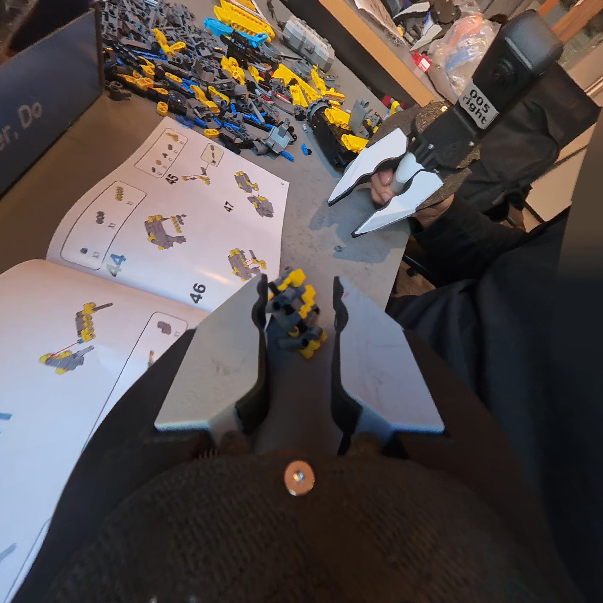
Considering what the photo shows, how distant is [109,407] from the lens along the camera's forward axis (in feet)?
0.36

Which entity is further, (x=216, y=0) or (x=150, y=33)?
(x=216, y=0)

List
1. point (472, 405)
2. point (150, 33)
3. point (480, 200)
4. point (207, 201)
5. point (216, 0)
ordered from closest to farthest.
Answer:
point (472, 405), point (207, 201), point (150, 33), point (216, 0), point (480, 200)

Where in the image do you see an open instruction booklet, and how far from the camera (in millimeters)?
[195, 212], 189 millimeters

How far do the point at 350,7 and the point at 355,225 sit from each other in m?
0.61

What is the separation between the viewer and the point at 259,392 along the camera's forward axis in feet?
0.23

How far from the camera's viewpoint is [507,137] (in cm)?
93.3

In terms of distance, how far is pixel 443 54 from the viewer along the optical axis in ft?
2.60

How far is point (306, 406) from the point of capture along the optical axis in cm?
17.2

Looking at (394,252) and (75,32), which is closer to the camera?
(75,32)

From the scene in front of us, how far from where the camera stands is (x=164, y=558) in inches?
1.59

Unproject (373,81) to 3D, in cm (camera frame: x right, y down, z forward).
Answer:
(18.6, -56.8, 65.3)

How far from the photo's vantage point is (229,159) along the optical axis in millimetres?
248

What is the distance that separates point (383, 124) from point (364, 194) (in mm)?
114

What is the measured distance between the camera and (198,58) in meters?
0.29

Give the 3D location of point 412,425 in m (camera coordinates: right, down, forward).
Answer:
(0.028, 0.031, 0.063)

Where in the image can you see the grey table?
(326, 189)

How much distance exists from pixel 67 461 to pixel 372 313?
13.4cm

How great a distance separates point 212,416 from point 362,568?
0.139 feet
